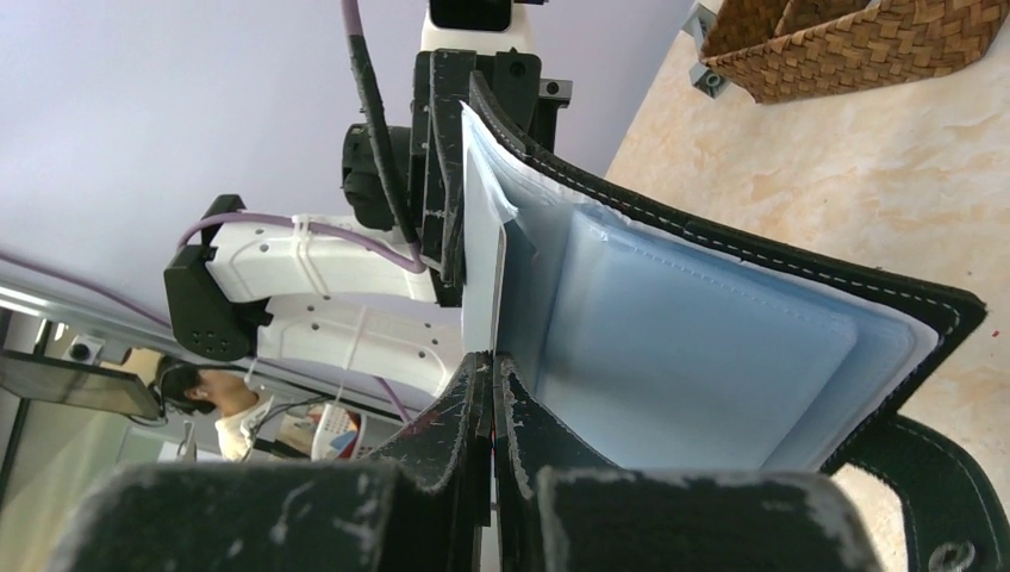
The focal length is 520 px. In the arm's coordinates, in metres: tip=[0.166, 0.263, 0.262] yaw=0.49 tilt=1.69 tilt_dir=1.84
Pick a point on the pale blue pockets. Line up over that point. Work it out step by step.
Pale blue pockets: at (716, 347)
Going straight down, the gripper lands at: (1005, 566)
Error right in the picture: about 0.046 m (measured parallel to the ground, though from here the point appears left of the landing spot)
Error up in the picture: about -0.020 m (measured parallel to the ground, though from here the point appears above the landing spot)
Picture right, in the arm's axes = (cos(yaw), sin(yaw)) = (cos(0.49), sin(0.49)) = (0.882, 0.471)
Picture up, in the arm's axes = (-sin(yaw), cos(yaw)) = (-0.471, 0.882)
Move = error right * picture right + error up * picture up = 0.046 * (0.882, 0.471) + (-0.020) * (-0.471, 0.882) = (0.050, 0.004) m
Target = tip + move = (0.166, 0.263) + (0.050, 0.004) = (0.216, 0.267) m
Distance to move = sqrt(0.050^2 + 0.004^2) = 0.050 m
Lined up already (within 0.02 m)? 0.050 >= 0.02, so no
